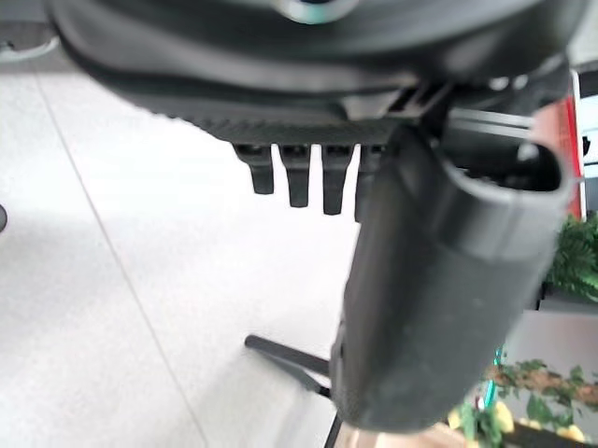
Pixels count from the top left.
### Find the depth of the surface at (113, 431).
About 47.8 cm from the camera.

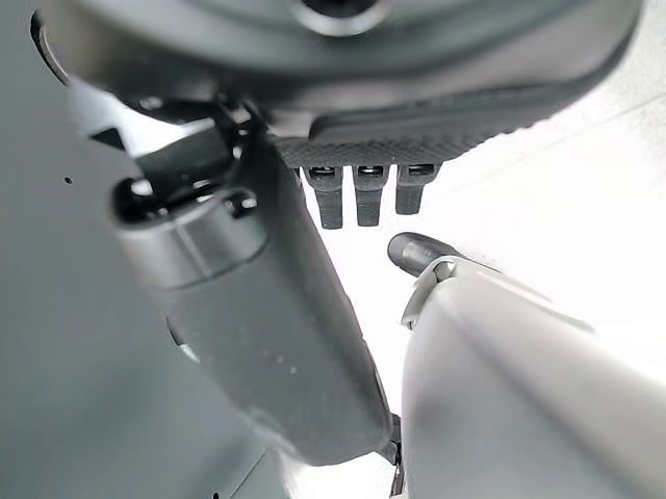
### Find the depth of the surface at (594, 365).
About 14.1 cm from the camera.

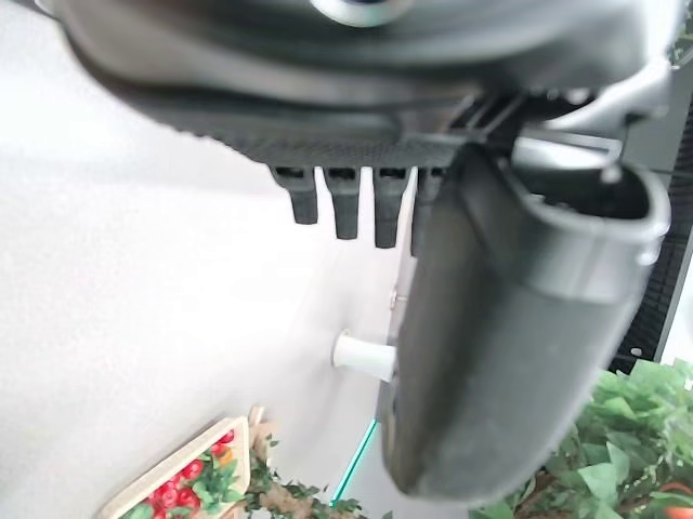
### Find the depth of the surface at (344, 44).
About 4.5 cm from the camera.

